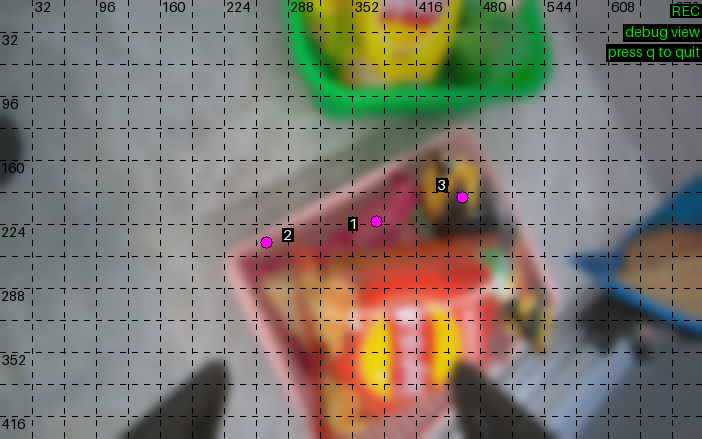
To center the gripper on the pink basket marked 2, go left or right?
left
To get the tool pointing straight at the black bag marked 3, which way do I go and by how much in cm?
12.1 to the right; 0.3 up
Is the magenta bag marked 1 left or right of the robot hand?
right
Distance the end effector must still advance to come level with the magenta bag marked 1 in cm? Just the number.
17.9
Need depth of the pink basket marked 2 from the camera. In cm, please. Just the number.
25.6
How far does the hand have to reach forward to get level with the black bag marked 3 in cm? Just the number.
17.1
